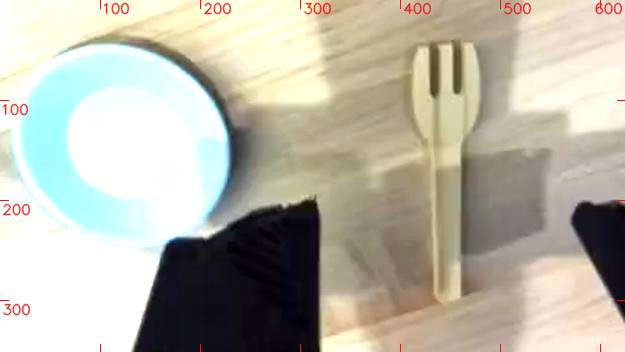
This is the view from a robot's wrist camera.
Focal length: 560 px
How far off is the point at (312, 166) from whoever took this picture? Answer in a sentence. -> It's roughly 22.5 cm from the lens.
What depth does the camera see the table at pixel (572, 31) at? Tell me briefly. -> Close to 20.5 cm.
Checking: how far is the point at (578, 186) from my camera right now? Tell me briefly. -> 23.0 cm.
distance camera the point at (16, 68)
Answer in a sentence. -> I'd estimate 20.8 cm.
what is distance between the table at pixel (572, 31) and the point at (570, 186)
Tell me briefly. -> Roughly 6.4 cm in a straight line.
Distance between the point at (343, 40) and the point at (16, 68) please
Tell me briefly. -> Around 12.1 cm, point to point.
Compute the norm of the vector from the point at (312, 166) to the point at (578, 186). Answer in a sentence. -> The distance is about 11.0 cm.
